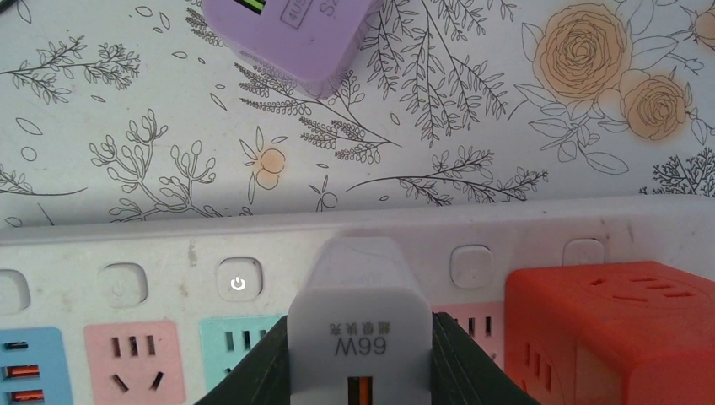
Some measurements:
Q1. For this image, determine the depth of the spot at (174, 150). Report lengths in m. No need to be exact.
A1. I'd say 0.15 m.

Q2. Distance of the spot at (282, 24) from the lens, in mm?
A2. Roughly 118 mm from the viewpoint.

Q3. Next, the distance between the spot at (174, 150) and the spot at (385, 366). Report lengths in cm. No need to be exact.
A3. That's roughly 13 cm.

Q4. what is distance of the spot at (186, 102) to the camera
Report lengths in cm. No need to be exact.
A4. 15 cm or so.

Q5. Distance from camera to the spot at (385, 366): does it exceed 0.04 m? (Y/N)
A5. Y

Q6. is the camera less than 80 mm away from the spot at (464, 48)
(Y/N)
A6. N

